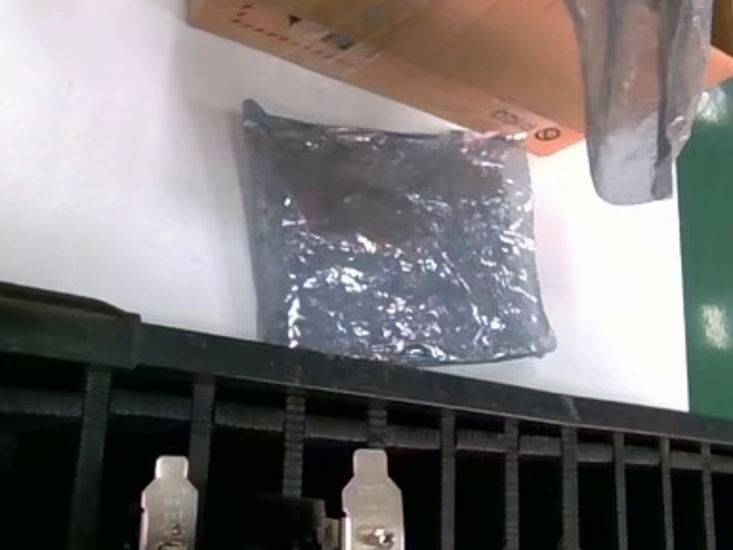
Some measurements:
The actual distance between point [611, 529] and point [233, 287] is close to 24.4 centimetres.
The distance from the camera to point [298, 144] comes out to 46.4 centimetres.
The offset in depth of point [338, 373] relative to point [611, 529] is -9.2 centimetres.
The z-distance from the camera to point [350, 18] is 44.5 centimetres.
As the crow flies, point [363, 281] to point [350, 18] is 15.5 centimetres.
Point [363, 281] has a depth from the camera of 46.3 centimetres.
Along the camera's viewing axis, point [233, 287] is 43.3 centimetres out.
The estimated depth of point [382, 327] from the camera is 46.2 centimetres.
